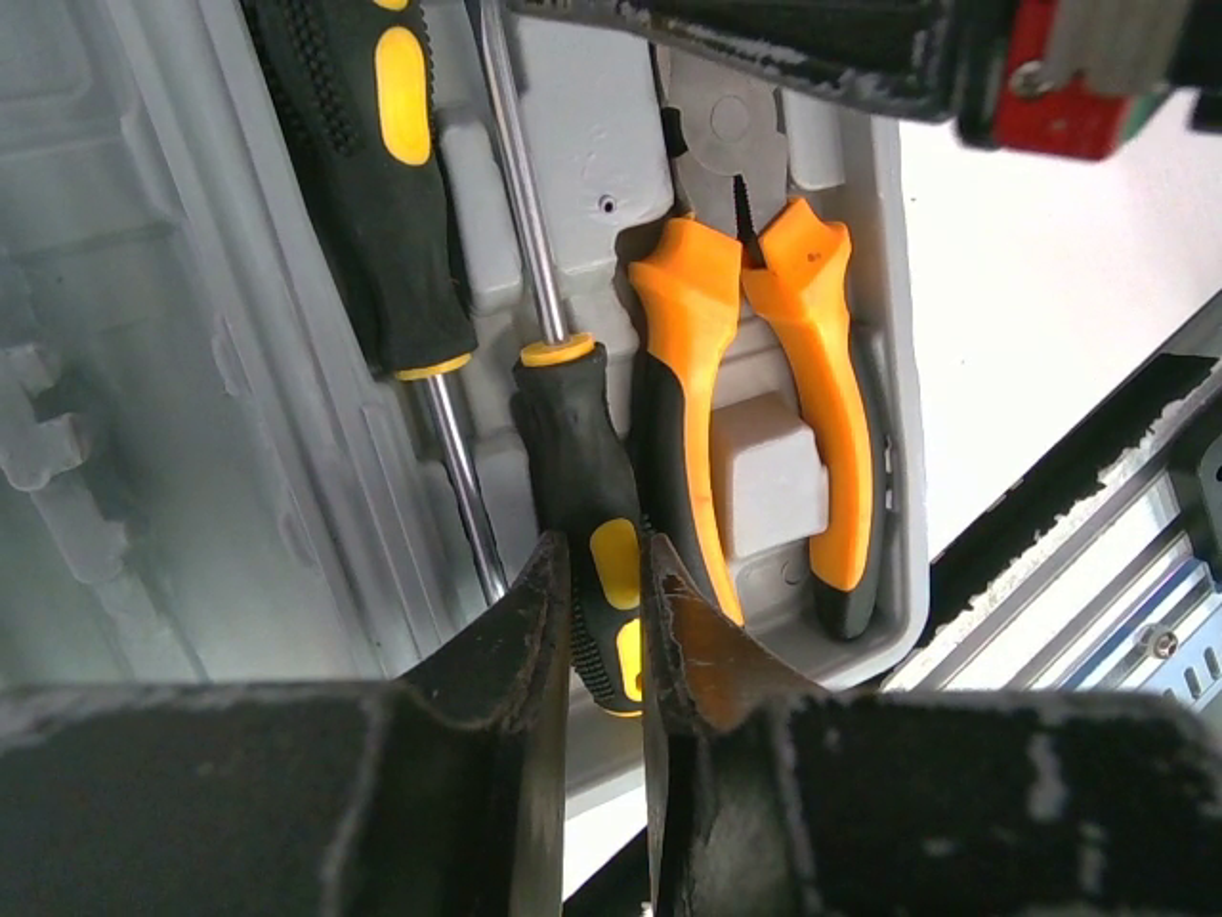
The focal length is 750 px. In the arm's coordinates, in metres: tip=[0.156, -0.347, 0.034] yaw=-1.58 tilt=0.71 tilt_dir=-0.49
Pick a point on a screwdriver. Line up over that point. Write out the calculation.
Screwdriver: at (583, 482)
Where the gripper would land: (605, 552)
Offset right in the picture ≈ -0.006 m
Offset up in the picture ≈ 0.017 m
Picture right, in the arm's axes = (cos(yaw), sin(yaw)) = (cos(-1.58), sin(-1.58)) = (-0.009, -1.000)
Picture up, in the arm's axes = (-sin(yaw), cos(yaw)) = (1.000, -0.009)
Move = offset right × picture right + offset up × picture up = -0.006 × (-0.009, -1.000) + 0.017 × (1.000, -0.009) = (0.017, 0.006) m
New position = tip + move = (0.156, -0.347) + (0.017, 0.006) = (0.173, -0.341) m
Distance to move = √(0.017² + 0.006²) = 0.018 m
Already lined up (within 0.02 m)? 0.018 < 0.02, so yes
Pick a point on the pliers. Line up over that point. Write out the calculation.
Pliers: at (718, 113)
Where the gripper would land: (605, 552)
Offset right in the picture ≈ 0.026 m
Offset up in the picture ≈ 0.084 m
Picture right, in the arm's axes = (cos(yaw), sin(yaw)) = (cos(-1.58), sin(-1.58)) = (-0.009, -1.000)
Picture up, in the arm's axes = (-sin(yaw), cos(yaw)) = (1.000, -0.009)
Move = offset right × picture right + offset up × picture up = 0.026 × (-0.009, -1.000) + 0.084 × (1.000, -0.009) = (0.084, -0.027) m
New position = tip + move = (0.156, -0.347) + (0.084, -0.027) = (0.240, -0.374) m
Distance to move = √(0.084² + (-0.027)²) = 0.088 m
Already lined up (within 0.02 m)? 0.088 ≥ 0.02, so no
